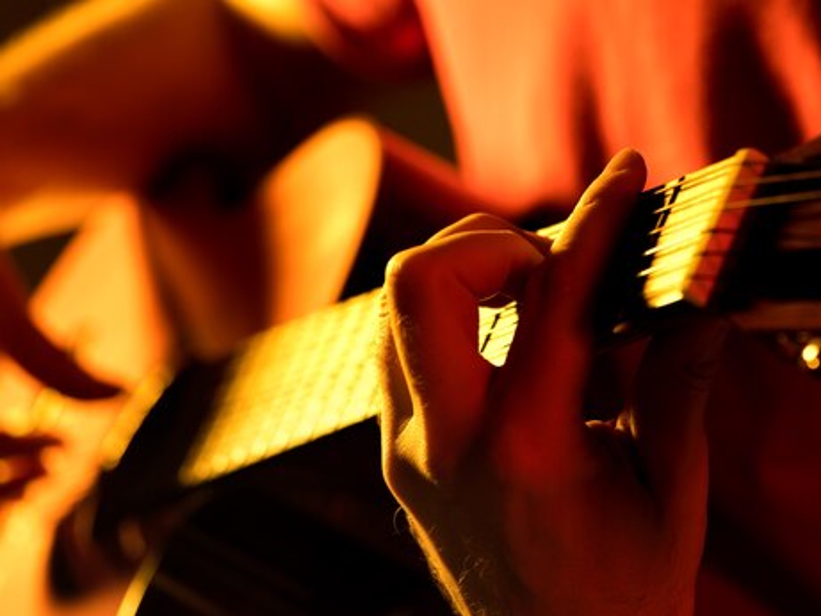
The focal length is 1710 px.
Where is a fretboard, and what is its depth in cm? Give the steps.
Position in the image: (341, 339)
Edges: (180, 472), (741, 210)
Span in the image = sqrt((741 - 180)**2 + (472 - 210)**2) = 619 px
True span ~ 23.0 cm
Distance = focal length * true span / span in the image = 1710 * 23.0 / 619 = 63.5 cm
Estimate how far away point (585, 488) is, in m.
0.476
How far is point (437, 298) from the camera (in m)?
0.478
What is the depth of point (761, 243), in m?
0.458
